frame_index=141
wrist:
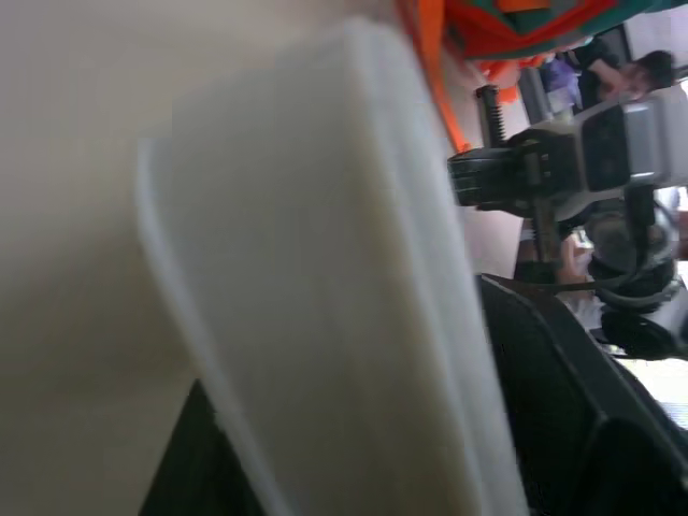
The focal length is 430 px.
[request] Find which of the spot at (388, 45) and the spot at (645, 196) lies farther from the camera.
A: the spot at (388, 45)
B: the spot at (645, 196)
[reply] B
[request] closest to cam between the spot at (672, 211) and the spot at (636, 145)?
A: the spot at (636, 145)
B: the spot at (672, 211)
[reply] A
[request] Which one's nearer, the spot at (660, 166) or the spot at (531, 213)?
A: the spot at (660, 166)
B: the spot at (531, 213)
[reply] A
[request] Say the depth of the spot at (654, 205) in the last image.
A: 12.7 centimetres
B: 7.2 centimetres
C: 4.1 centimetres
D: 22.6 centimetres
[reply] D
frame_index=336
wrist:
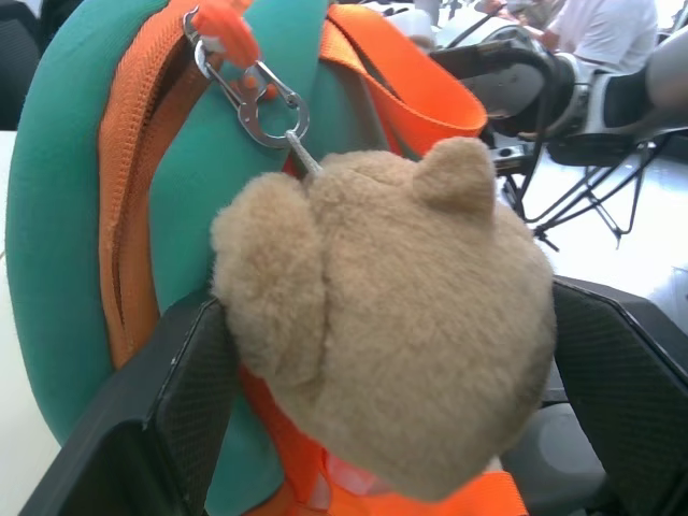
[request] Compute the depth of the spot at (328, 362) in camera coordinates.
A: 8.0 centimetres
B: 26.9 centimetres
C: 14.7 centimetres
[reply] A
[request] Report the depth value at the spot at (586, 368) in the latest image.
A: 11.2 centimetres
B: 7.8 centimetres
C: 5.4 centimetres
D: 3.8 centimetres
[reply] B
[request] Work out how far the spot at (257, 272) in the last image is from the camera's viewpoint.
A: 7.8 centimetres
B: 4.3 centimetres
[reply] A
